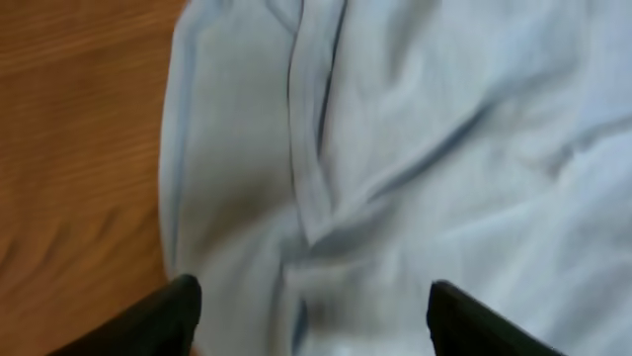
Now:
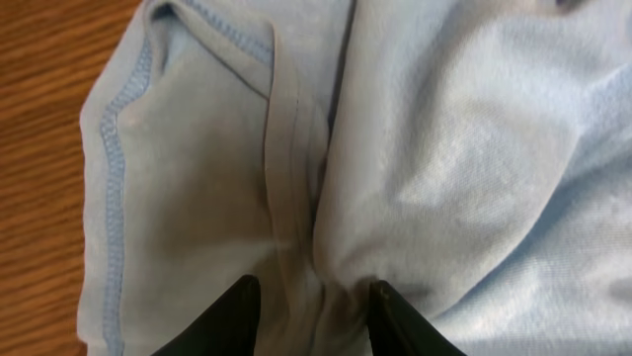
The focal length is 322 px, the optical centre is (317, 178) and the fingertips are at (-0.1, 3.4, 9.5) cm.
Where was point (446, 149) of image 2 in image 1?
[412, 73]
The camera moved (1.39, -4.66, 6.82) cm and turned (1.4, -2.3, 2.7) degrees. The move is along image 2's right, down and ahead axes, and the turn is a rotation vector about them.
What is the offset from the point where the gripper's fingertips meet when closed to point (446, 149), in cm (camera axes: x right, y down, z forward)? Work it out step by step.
Same point in image 1: (412, 73)
Lens distortion: small
With the camera's turn undone = (412, 73) rotated by (-1.4, 2.3, -2.7) degrees = (420, 76)
Shift in y = 76 - 149 = -73 px
Pixels from centre = 76 - 178 = -102 px
Depth = (focal length * move down - pixels from centre * move ahead) / shift = (322 * (-4.66) - (-102) * 6.82) / (-73) = (-1500.52 - (-695.64)) / (-73) = -804.88 / (-73) = 11.0 cm
Right of the camera = (x - centre x) * depth / focal length = (446 - 317) * 11.0 / 322 = 4.4 cm
Down from the camera = (y - centre y) * depth / focal length = (149 - 178) * 11.0 / 322 = -1.0 cm
From the fingertips = (right, down, depth) - fingertips = (4.4, -1.0, 11.0) - (-0.1, 3.4, 9.5) = (4.5, -4.4, 1.5) cm
Between the fingers? no
